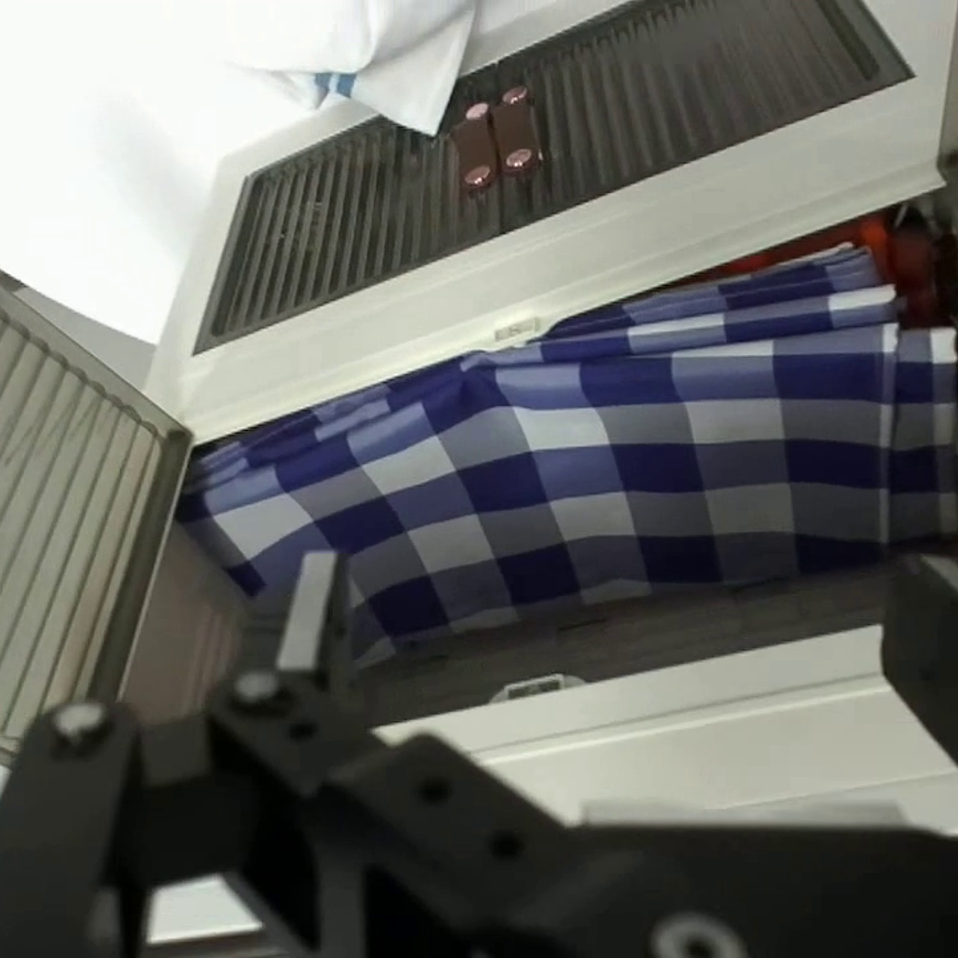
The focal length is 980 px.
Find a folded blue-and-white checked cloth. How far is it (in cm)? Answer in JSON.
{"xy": [640, 453], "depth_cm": 51.6}
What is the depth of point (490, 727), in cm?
30.2
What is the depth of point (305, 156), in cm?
66.6
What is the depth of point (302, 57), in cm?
58.3
